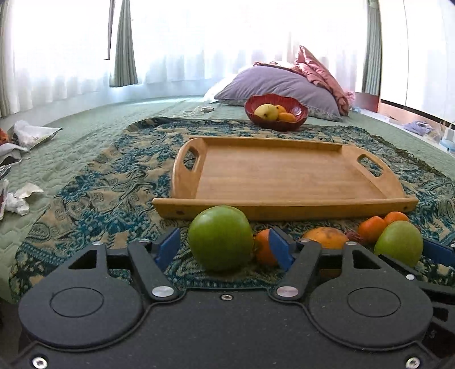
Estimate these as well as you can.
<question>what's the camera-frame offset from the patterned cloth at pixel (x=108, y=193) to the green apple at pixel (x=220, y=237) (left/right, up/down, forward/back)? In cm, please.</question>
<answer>right by 16.8, down by 2.3, back by 12.0</answer>
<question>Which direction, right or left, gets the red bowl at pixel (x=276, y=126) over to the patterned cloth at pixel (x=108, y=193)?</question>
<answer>left</answer>
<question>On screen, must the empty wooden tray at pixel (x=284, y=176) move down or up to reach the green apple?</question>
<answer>down</answer>
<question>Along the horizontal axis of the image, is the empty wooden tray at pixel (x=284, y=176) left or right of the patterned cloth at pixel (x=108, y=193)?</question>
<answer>right</answer>
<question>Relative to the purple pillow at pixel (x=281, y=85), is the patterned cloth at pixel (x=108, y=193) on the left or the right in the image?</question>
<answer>left</answer>
